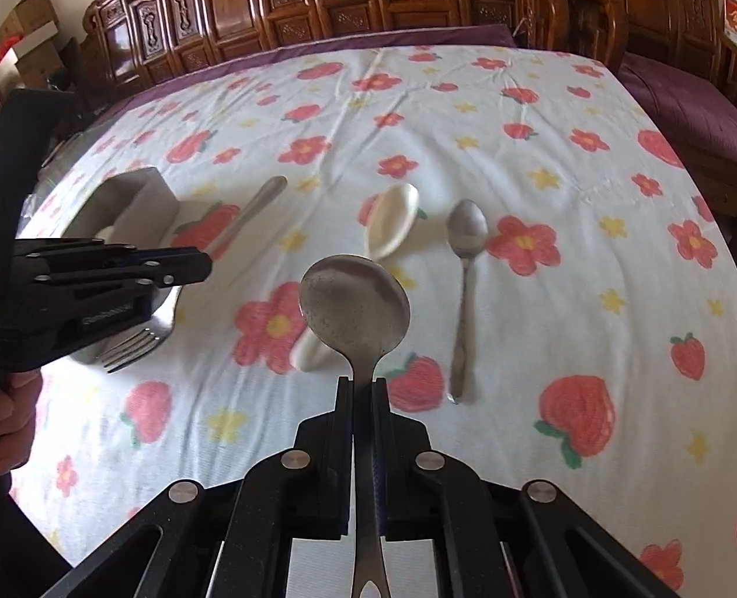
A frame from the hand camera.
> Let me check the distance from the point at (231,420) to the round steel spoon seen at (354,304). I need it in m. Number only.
0.127
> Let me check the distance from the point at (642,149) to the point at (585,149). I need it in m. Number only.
0.085
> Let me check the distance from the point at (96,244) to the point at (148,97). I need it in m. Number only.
1.479
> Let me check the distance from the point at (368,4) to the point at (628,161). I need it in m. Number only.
1.101
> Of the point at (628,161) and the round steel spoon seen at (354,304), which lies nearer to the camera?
round steel spoon seen at (354,304)
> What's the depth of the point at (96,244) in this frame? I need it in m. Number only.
0.168
